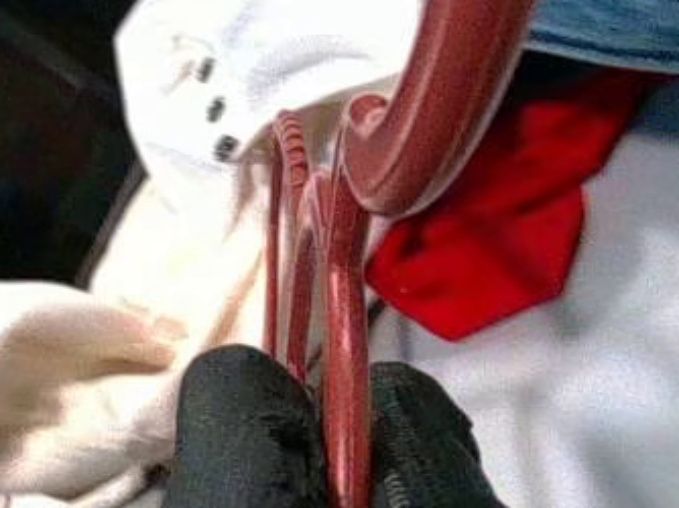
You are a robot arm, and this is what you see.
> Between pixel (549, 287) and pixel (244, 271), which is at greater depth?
Pixel (244, 271)
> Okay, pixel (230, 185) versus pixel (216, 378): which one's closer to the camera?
Pixel (216, 378)
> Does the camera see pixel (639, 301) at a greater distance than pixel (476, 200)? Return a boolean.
False
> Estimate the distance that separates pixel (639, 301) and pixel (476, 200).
8.2 cm
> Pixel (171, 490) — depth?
6.6 cm
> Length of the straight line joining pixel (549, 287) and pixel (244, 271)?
10.7 cm
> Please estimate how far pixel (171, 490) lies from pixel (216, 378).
1.5 cm
